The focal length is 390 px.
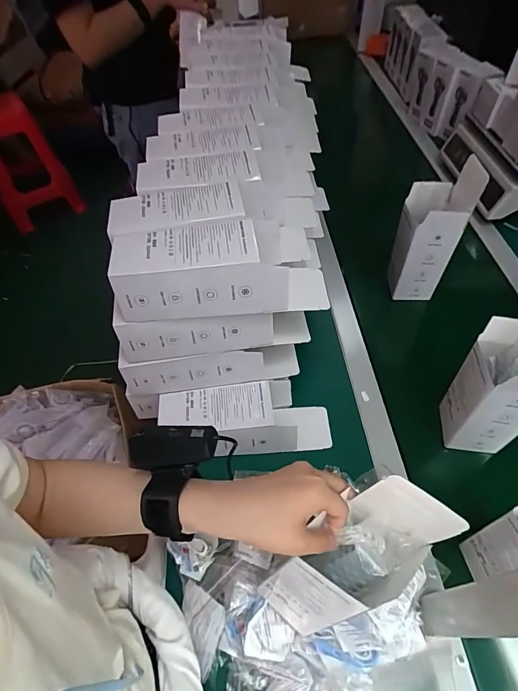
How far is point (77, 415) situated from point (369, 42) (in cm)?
156.7

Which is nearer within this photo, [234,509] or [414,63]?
[234,509]

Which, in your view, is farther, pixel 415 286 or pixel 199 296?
pixel 415 286

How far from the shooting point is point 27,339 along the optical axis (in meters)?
2.017

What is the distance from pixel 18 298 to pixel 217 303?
186.3 centimetres

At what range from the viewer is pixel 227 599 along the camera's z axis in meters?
0.442

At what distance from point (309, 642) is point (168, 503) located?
0.264m

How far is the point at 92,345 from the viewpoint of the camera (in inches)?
83.16

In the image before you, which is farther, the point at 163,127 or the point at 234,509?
the point at 163,127

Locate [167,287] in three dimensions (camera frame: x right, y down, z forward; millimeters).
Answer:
(-100, -63, 426)

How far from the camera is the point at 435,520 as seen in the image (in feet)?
1.012

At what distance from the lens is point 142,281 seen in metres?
0.415

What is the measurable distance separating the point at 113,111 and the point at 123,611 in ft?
4.136

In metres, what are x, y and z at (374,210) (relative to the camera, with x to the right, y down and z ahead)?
(0.525, -0.610, 1.802)

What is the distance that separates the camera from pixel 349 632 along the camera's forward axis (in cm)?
42.1

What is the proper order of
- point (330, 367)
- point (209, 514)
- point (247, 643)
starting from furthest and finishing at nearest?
point (330, 367), point (247, 643), point (209, 514)

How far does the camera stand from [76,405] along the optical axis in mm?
1057

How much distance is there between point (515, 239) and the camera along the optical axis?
0.858m

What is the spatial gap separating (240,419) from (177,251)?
0.241m

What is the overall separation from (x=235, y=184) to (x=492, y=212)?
593 millimetres

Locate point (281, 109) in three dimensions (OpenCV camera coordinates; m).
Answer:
(0.036, -0.384, 0.648)

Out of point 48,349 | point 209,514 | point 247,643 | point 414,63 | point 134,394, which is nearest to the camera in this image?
point 209,514

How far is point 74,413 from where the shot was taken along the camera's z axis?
1.036 meters
